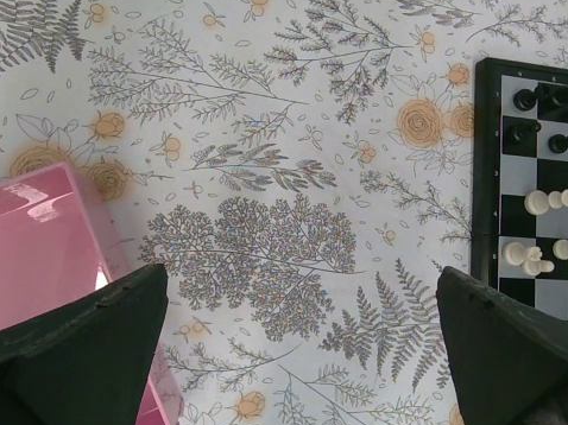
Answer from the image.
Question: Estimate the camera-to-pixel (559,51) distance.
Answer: 391 millimeters

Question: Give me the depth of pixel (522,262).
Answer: 345 millimeters

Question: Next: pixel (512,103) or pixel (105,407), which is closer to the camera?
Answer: pixel (105,407)

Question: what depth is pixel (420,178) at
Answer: 361 millimeters

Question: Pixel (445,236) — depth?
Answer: 360 millimeters

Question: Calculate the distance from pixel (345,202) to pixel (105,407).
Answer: 264 millimeters

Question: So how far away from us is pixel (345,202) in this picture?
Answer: 350 millimeters

